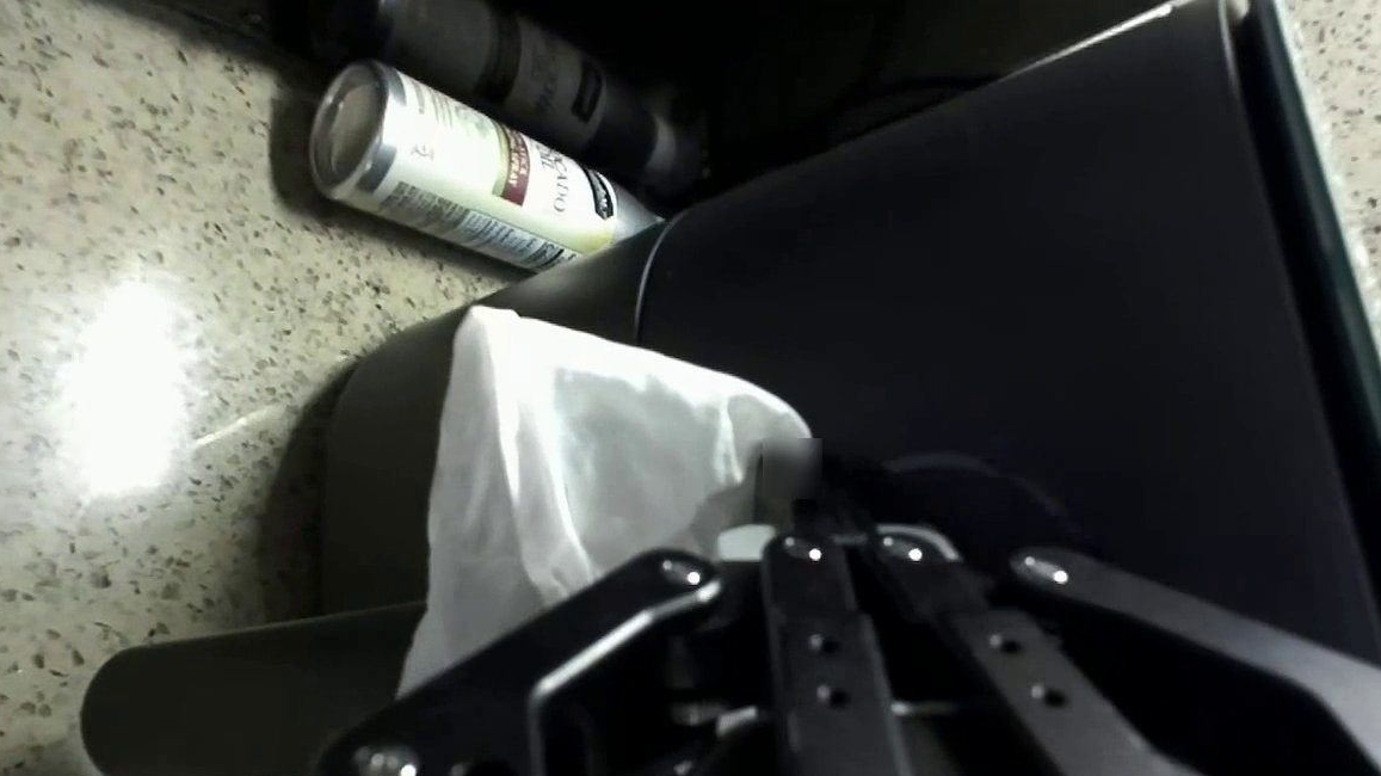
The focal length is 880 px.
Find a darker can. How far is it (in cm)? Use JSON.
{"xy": [561, 88], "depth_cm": 39.3}
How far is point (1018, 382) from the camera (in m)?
0.157
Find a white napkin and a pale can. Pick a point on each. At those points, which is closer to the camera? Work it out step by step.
White napkin: at (610, 443), depth ≈ 17.1 cm
Pale can: at (478, 166), depth ≈ 34.0 cm
Compare the depths: 17.1 < 34.0
Closer: white napkin
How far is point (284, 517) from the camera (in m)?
0.299
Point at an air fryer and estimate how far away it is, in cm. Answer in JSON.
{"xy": [992, 299], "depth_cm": 16.3}
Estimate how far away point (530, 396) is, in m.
0.171
